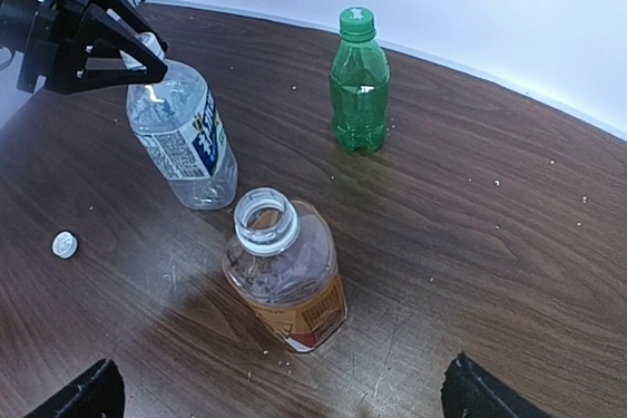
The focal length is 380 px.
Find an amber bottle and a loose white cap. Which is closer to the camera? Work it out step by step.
Amber bottle: pixel (284, 278), depth ≈ 19.1 cm
Loose white cap: pixel (64, 244), depth ≈ 40.6 cm
Comparison: 19.1 < 40.6
Closer: amber bottle
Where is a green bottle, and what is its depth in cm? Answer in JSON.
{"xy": [360, 94], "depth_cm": 33.5}
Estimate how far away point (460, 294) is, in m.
0.305
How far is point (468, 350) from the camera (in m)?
0.276
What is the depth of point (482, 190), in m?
0.359
